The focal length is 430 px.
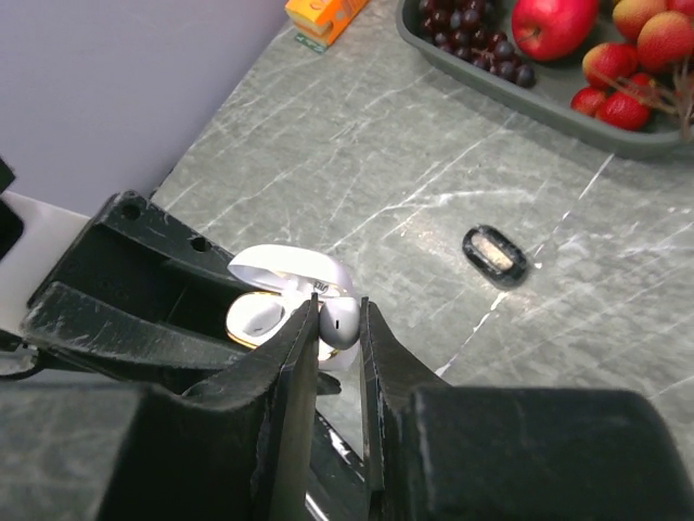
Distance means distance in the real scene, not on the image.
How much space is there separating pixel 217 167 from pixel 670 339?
22.47 inches

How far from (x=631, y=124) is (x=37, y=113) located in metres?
0.66

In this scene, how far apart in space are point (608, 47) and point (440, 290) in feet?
0.88

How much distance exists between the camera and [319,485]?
1.393ft

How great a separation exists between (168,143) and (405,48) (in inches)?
15.28

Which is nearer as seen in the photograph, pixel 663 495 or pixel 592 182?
pixel 663 495

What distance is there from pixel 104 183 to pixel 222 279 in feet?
1.82

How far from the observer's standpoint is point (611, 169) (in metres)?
0.41

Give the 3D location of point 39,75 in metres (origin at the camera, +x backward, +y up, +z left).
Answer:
(-0.506, 0.219, 0.378)

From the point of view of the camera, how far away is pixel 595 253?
389mm

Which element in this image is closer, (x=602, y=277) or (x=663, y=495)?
(x=663, y=495)

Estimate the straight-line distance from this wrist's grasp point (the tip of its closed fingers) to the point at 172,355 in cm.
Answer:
7.5

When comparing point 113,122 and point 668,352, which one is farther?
point 113,122

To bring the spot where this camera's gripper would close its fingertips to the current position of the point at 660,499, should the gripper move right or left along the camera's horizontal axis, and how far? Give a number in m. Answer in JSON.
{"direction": "right", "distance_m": 0.026}

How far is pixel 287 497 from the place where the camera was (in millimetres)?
78

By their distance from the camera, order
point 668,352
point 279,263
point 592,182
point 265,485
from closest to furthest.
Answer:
1. point 265,485
2. point 279,263
3. point 668,352
4. point 592,182

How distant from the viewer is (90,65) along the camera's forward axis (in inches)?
21.13

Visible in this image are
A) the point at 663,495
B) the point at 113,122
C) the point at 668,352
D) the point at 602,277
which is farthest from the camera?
the point at 113,122

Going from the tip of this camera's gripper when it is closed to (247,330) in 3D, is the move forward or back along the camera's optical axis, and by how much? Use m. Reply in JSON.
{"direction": "forward", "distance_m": 0.018}

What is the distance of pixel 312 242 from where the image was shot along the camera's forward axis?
0.52m

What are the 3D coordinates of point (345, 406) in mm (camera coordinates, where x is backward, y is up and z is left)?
(-441, -153, 10)

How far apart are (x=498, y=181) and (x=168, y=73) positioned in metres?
0.49

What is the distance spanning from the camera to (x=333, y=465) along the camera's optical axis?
42.6 centimetres

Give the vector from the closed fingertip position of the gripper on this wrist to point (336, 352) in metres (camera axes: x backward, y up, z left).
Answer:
(-0.017, -0.018, 0.002)

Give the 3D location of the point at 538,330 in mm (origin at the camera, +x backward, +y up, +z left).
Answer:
(-389, -66, -168)

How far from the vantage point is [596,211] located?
39.9 cm

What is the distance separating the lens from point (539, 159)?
0.43 meters
